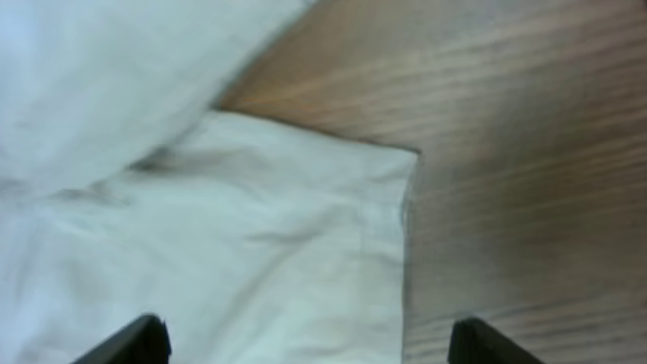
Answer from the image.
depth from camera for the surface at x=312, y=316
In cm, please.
33.3
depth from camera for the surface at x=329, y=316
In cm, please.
32.9
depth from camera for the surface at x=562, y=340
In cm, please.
27.8
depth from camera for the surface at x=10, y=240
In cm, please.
43.1
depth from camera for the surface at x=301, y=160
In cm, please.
31.1
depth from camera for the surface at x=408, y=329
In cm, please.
31.0
